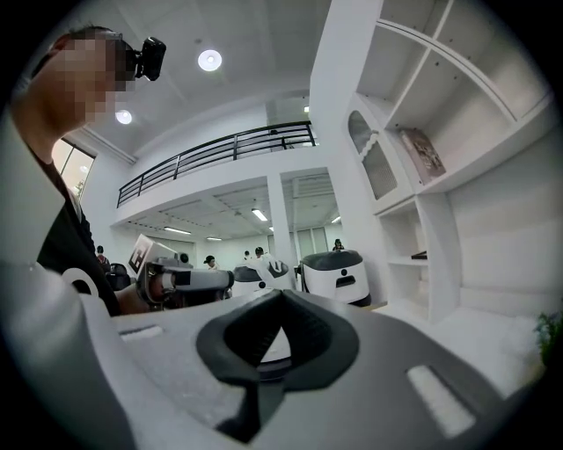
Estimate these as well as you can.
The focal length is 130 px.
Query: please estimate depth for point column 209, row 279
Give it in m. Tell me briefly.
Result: About 0.15 m.
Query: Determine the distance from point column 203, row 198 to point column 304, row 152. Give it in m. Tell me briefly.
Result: Straight line: 2.21 m.
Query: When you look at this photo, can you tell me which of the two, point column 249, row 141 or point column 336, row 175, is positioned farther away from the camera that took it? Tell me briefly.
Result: Point column 249, row 141 is farther.
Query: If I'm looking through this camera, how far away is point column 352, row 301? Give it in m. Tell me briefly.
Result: It's 0.91 m away.
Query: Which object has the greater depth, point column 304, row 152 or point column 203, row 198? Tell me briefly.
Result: Looks like point column 203, row 198.
